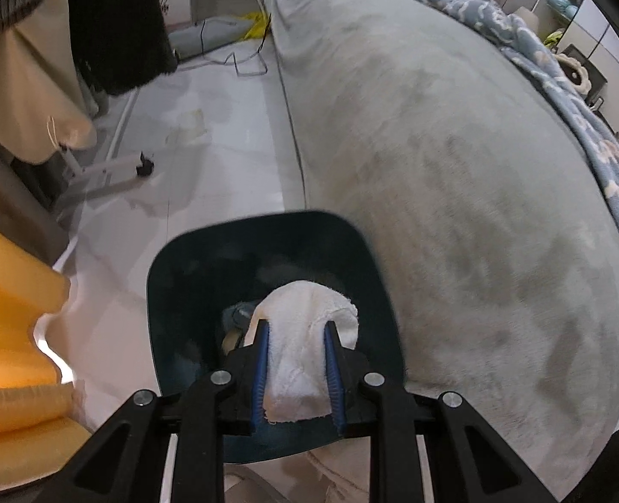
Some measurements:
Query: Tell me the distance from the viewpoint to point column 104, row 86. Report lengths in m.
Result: 0.293 m
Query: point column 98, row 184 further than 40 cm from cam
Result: Yes
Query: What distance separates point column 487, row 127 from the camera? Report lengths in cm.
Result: 16.1 cm
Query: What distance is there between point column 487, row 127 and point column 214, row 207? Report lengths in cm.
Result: 53.2 cm
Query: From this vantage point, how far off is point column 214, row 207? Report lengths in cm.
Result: 55.6 cm
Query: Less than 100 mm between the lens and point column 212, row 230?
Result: No
